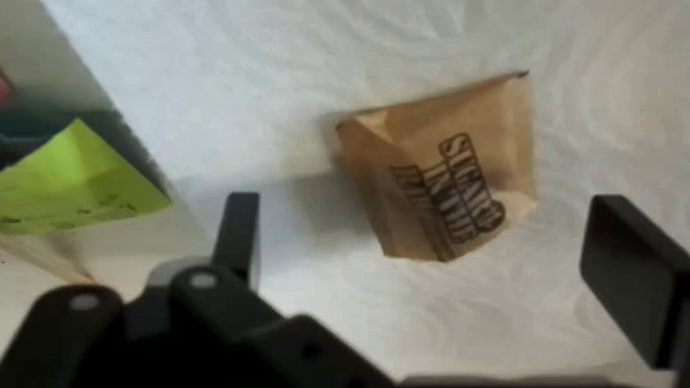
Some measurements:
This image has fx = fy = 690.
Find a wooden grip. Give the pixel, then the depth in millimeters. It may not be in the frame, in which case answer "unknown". unknown
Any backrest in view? No
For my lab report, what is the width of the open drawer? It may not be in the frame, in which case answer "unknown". unknown
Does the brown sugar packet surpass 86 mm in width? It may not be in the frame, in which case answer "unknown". No
